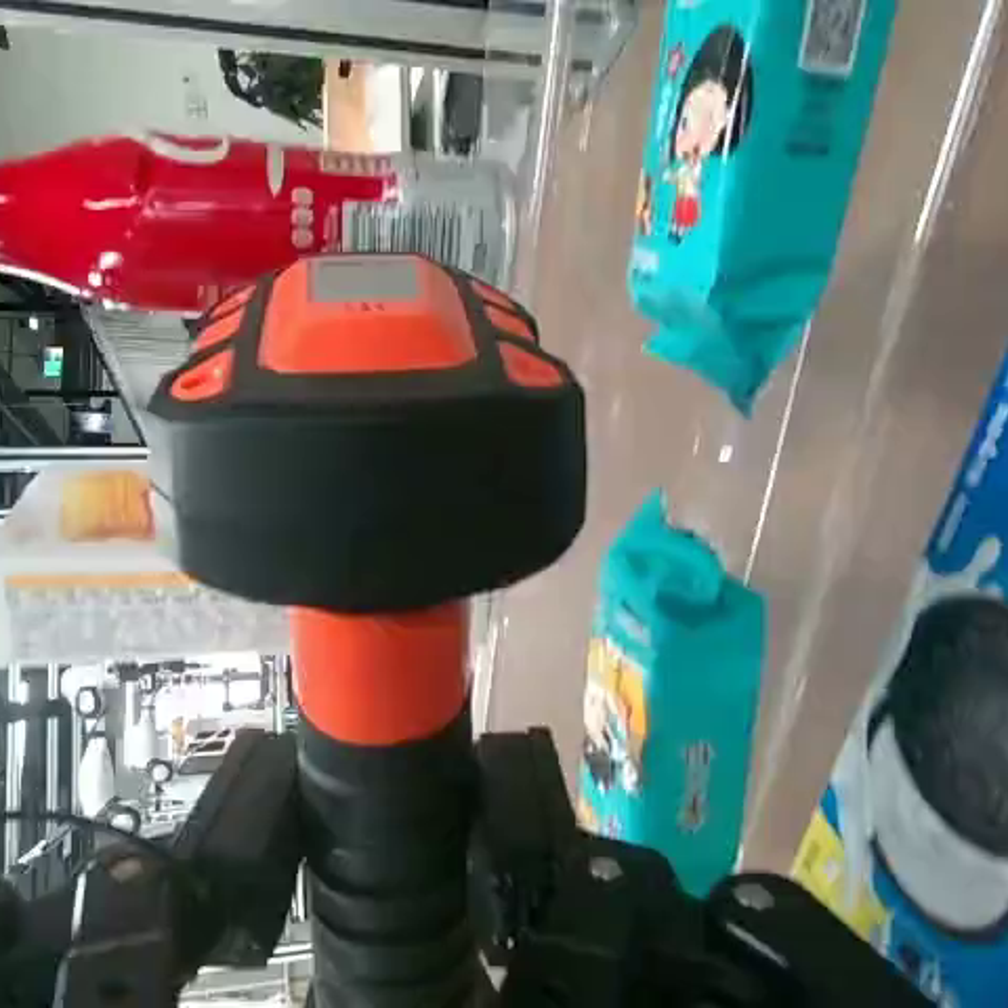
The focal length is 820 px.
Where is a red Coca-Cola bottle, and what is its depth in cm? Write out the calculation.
Location: (131, 221)
Endpoints: (172, 137), (172, 309)
Size in pixels = 309 - 137 = 172 px
Real size ≈ 4.7 cm
Depth = focal length · real size / size in pixels = 820 · 4.7 / 172 = 22.4 cm
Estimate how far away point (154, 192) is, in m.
0.221
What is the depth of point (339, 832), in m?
0.116
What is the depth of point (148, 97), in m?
4.772
